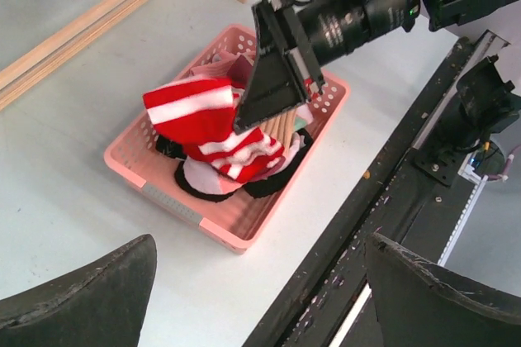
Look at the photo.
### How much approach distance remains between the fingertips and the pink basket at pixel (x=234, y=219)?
21.0cm

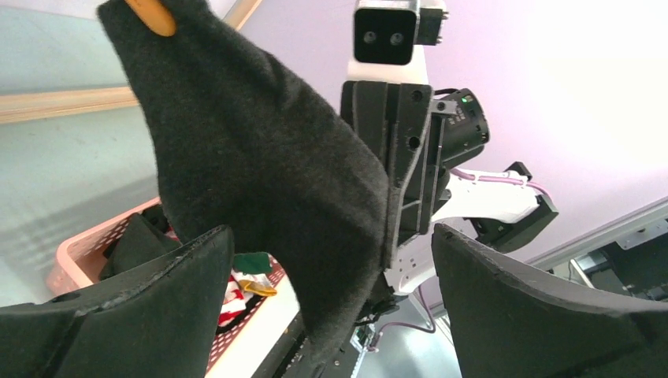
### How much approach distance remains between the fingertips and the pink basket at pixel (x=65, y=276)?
6.6cm

